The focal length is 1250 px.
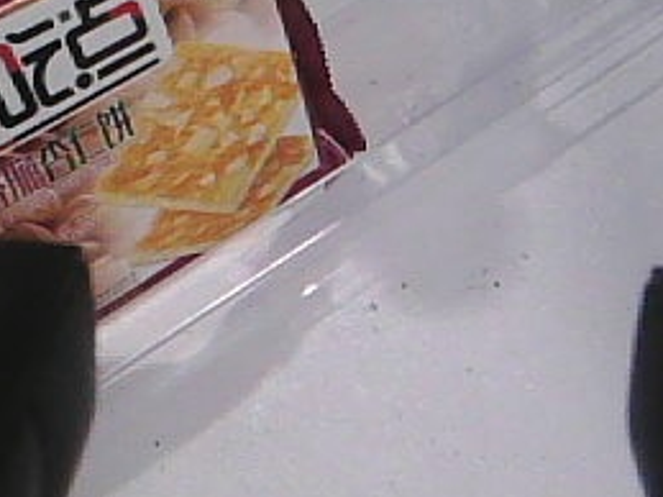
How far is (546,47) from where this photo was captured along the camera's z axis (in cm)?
46.5

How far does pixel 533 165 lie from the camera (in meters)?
0.439

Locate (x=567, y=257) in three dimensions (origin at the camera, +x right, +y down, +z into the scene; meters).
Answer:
(0.078, 0.003, 0.420)

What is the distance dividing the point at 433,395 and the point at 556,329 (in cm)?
4.6

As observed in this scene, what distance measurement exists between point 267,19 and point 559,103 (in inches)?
5.40

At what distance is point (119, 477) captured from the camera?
0.388 m

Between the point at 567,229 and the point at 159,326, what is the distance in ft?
0.453

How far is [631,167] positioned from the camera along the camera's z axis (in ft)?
1.435

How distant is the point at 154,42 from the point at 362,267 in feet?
0.380

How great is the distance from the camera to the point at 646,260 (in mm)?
420

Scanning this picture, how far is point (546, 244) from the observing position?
423 mm

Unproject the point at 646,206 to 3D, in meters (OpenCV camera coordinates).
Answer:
(0.108, -0.014, 0.429)

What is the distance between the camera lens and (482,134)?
1.464 ft

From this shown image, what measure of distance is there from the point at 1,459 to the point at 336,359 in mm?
316

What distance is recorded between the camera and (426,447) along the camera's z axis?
15.35 inches

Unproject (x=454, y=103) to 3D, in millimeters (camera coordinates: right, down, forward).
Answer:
(45, -52, 453)

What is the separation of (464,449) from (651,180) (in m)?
0.118

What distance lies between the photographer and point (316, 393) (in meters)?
0.399

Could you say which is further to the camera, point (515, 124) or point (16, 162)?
point (515, 124)
